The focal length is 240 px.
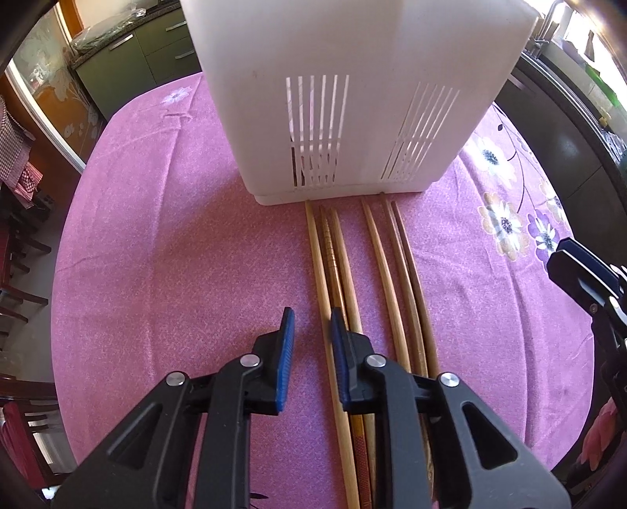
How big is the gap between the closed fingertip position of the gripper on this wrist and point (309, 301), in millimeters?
11

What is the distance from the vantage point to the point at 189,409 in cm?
5.7

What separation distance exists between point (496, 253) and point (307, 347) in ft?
0.517

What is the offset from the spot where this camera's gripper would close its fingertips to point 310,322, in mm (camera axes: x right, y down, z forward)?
(0, 3, 2)

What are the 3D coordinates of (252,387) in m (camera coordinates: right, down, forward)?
(-0.019, 0.043, 0.069)

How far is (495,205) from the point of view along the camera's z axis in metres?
0.163

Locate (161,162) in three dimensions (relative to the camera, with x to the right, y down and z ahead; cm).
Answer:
(-13.7, -8.6, 17.7)

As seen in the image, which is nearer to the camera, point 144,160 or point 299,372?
point 299,372

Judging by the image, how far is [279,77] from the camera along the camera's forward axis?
0.068 m

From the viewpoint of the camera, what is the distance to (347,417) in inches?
4.38

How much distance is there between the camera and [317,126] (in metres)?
0.095

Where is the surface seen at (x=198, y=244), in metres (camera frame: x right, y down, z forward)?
(-0.075, -0.008, 0.149)

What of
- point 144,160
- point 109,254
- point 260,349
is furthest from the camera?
point 144,160

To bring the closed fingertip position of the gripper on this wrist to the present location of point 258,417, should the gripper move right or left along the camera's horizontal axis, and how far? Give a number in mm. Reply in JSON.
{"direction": "left", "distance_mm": 30}

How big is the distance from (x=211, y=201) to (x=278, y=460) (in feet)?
0.585

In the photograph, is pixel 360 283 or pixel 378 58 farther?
pixel 360 283

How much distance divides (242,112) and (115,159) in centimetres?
22.0

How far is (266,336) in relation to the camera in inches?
3.84

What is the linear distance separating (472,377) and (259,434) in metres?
0.138

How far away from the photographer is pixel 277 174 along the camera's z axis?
0.125 m

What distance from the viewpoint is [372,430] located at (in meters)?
0.108

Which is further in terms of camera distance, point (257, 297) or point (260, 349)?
point (257, 297)

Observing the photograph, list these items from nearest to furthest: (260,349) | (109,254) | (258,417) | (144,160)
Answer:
(260,349)
(258,417)
(109,254)
(144,160)

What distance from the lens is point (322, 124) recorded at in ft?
0.307

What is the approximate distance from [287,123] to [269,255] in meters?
0.080

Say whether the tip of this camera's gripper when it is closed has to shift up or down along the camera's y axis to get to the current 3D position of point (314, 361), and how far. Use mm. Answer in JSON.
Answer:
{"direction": "down", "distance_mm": 24}

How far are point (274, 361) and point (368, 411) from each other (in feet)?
0.123
